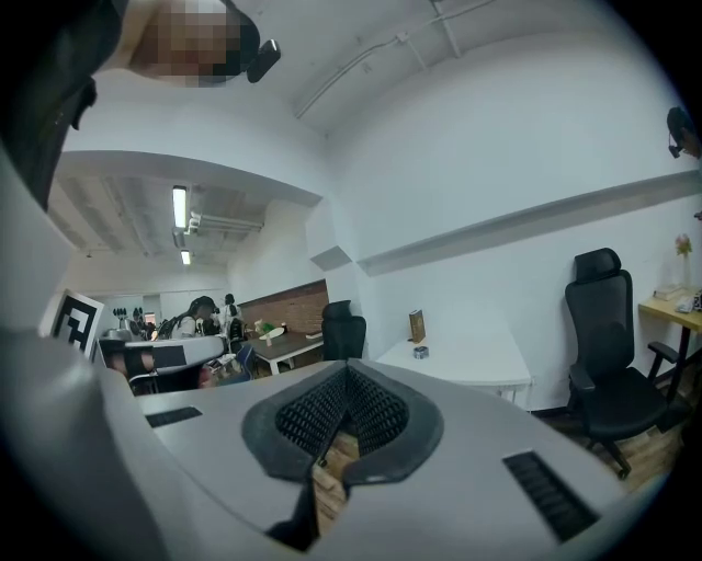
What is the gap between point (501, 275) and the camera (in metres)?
0.85

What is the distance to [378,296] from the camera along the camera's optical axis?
1461 mm

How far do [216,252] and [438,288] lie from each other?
5711 mm

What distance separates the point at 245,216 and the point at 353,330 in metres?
3.08

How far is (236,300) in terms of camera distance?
4339mm

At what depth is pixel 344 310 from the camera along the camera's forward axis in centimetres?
130.4

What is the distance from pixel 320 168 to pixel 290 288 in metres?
1.58

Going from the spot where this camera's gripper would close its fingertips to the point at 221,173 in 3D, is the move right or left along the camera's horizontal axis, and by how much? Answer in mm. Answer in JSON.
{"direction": "left", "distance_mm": 910}

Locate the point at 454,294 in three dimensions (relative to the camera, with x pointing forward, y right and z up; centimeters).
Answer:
(105.5, 73.2, -11.8)

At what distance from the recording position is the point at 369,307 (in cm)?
142.4

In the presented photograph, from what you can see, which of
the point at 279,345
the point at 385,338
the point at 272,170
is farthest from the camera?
the point at 279,345

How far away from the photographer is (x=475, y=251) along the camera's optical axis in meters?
0.95

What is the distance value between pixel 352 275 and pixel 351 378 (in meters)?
1.32

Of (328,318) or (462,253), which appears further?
(328,318)

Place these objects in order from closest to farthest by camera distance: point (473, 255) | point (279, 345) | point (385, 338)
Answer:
point (473, 255) → point (385, 338) → point (279, 345)

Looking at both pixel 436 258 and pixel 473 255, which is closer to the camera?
pixel 473 255

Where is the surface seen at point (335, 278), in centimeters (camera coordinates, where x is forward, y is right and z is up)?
(155.7, -15.0, -1.3)

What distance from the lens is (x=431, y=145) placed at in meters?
0.93

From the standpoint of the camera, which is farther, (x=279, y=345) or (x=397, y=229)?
(x=279, y=345)

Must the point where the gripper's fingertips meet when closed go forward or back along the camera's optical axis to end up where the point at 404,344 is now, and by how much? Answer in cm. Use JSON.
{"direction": "forward", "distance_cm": 103.9}

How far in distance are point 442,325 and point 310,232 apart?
1389mm

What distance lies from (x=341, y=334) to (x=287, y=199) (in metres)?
1.29

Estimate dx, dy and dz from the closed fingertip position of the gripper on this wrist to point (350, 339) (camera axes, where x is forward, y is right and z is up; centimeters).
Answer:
(116.4, 0.3, -43.8)

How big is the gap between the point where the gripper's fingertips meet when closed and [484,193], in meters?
1.18

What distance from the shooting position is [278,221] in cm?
246.9

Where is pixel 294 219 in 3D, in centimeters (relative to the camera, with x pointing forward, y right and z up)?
(215.1, -77.8, 80.0)

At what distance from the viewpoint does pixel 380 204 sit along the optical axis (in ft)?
4.06
